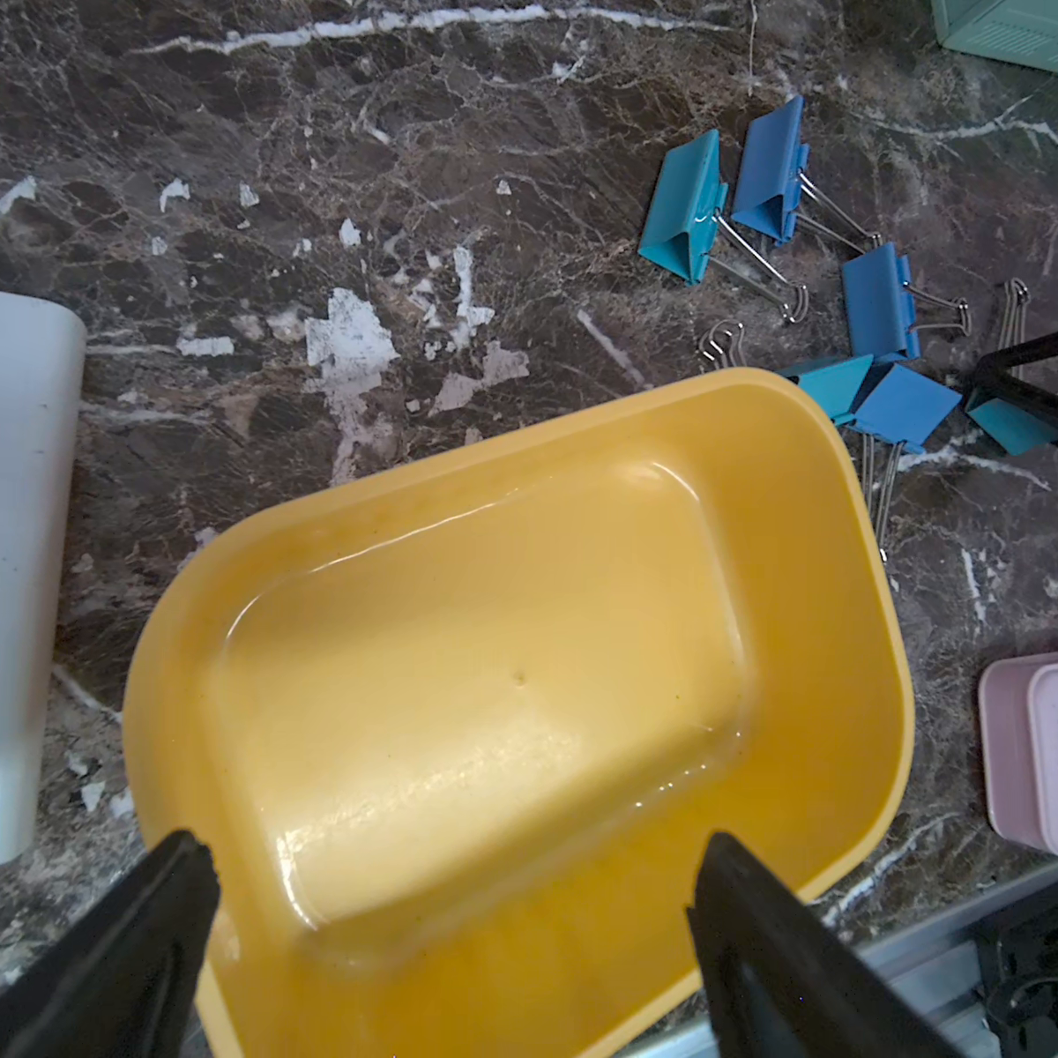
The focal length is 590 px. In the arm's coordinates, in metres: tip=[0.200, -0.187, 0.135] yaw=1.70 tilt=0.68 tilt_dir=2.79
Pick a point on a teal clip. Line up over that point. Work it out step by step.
Teal clip: pixel (1004, 434)
Spot straight below the gripper: (333, 722)
Error right in the image: about 0.352 m
Error up in the image: about 0.123 m
Image right, in the arm's axes = (cos(yaw), sin(yaw)) = (cos(1.70), sin(1.70)) = (-0.129, 0.992)
Image up, in the arm's axes = (-sin(yaw), cos(yaw)) = (-0.992, -0.129)
Move = error right * image right + error up * image up = 0.352 * (-0.129, 0.992) + 0.123 * (-0.992, -0.129) = (-0.167, 0.333) m
New position = tip + move = (0.200, -0.187) + (-0.167, 0.333) = (0.033, 0.146) m
Distance to move = sqrt((-0.167)^2 + 0.333^2) = 0.373 m
Already lined up (within 0.02 m)? 0.373 >= 0.02, so no
